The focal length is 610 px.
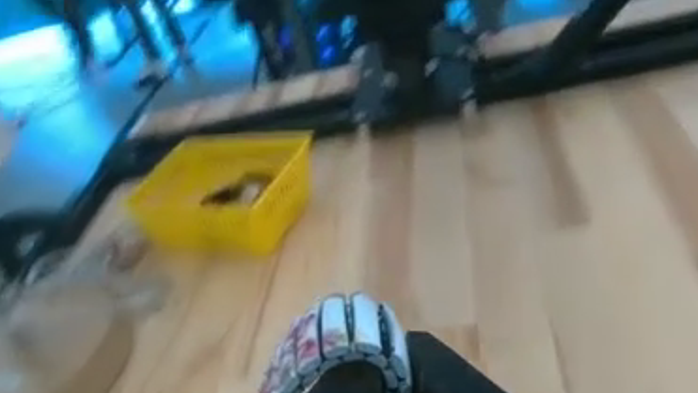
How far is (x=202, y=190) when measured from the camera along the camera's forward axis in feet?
2.049

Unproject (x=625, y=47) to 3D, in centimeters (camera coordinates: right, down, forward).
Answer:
(26.8, -14.3, 60.9)

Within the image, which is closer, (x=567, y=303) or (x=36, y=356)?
(x=567, y=303)

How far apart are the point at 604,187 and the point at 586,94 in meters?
0.156

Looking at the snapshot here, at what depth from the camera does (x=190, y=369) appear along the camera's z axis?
0.428 m

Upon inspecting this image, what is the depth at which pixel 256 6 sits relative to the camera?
0.347 metres

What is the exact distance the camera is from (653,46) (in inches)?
23.56

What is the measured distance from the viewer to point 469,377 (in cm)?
8.4

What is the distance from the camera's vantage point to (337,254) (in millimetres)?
492

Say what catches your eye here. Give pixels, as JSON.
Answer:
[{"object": "whitish ring", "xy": [345, 346]}]

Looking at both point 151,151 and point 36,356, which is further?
point 151,151

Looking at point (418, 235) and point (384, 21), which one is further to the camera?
point (384, 21)

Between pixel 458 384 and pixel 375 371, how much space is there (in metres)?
0.012

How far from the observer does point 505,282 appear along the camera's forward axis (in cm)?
41.4

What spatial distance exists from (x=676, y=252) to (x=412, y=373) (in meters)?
0.366

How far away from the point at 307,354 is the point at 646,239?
1.256 feet

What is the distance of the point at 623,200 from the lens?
451mm

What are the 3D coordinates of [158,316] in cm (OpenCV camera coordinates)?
(-15.6, 9.9, 49.0)
